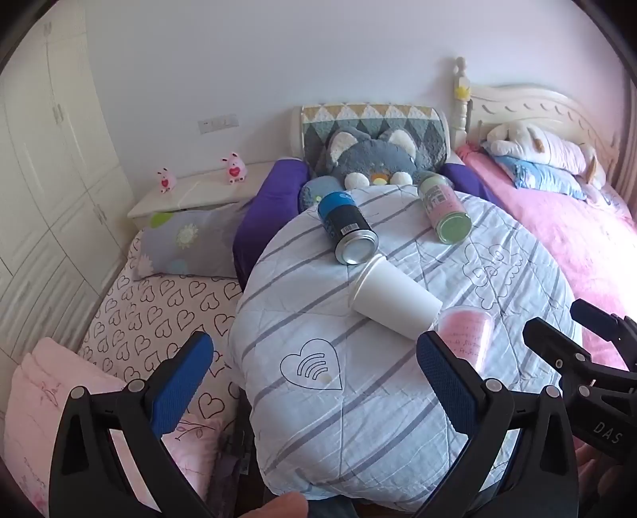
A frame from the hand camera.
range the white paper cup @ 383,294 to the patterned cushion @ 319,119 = 1.01 meters.
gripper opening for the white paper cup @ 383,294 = 0.06 meters.
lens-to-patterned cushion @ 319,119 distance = 0.99 meters.
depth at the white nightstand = 1.23 meters.
